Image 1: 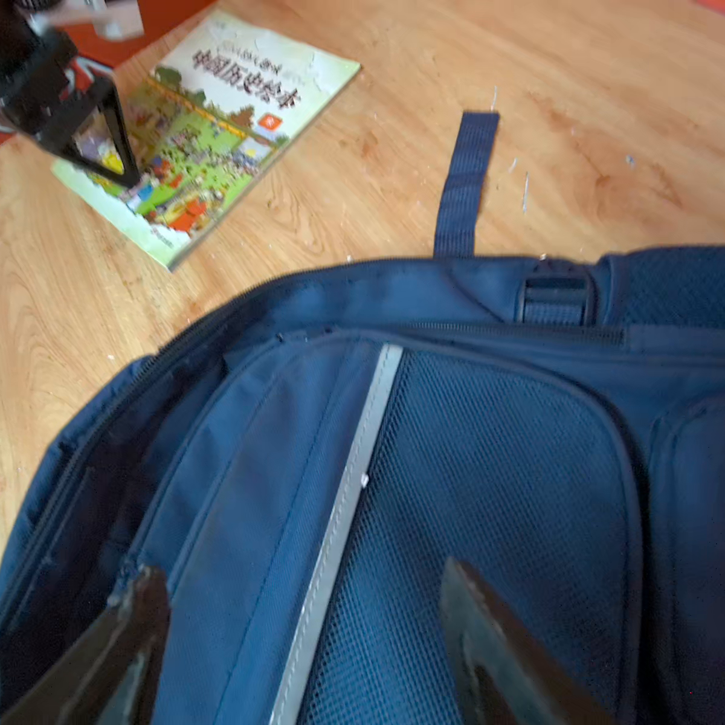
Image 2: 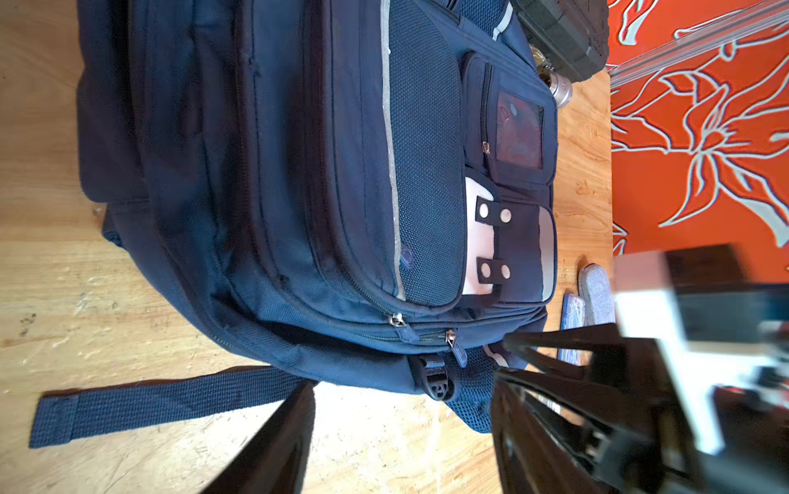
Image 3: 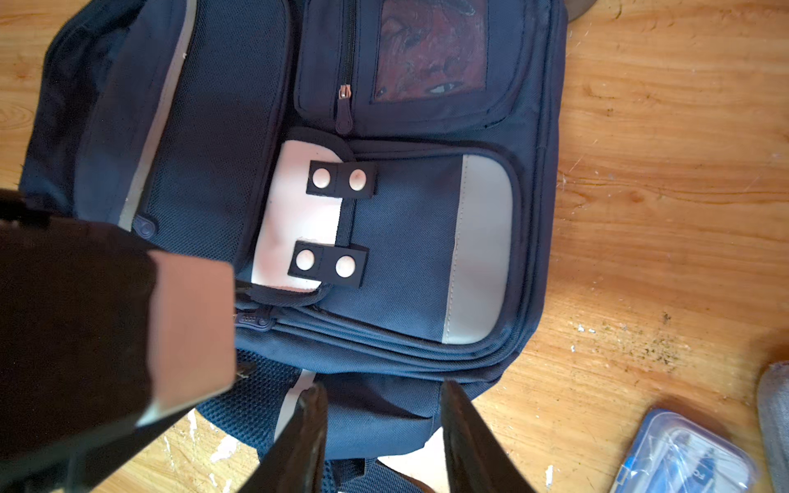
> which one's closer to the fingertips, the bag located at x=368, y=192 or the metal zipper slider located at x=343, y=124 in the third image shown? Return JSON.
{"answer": "bag"}
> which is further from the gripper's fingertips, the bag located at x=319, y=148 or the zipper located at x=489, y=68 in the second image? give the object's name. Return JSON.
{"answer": "zipper"}
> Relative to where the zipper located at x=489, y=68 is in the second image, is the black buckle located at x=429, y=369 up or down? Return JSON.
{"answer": "down"}
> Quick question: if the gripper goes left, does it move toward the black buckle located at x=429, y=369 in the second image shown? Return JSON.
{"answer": false}
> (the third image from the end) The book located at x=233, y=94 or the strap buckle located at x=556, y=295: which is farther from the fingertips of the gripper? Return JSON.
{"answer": "book"}
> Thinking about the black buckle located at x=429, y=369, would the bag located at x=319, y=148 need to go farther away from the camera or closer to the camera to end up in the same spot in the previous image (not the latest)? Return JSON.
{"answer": "farther"}
